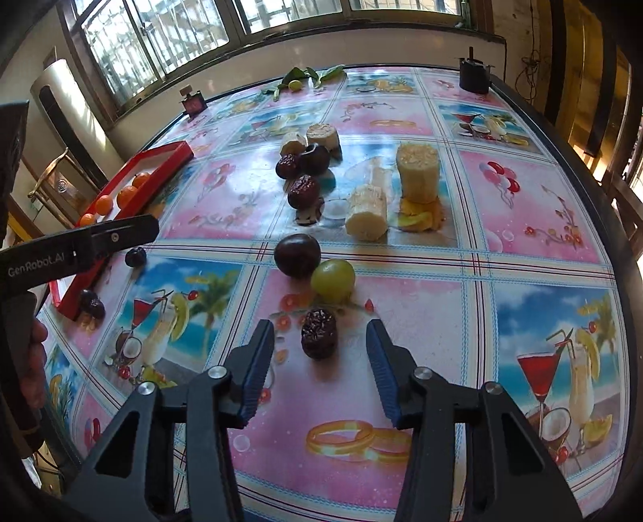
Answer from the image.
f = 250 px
[request] Estimate the green grape's real width, not how big it looks in the image. [inches]
[reply] Side to side, the width of the green grape is about 0.9 inches.
[request] Could a parallel gripper set to 2 inches close around the wrinkled dark red date? Write 1 for yes and 0 for no.
[reply] 1
[request] Along its longest axis, how long is the wrinkled dark red date? [inches]
[reply] Tip to tip, the wrinkled dark red date measures about 1.0 inches.
[request] Range to the dark plum? [inches]
[reply] The camera sees the dark plum at a depth of 5.3 inches.
[request] How far is the green grape from where the picture was taken? [inches]
[reply] The green grape is at a depth of 4.8 inches.
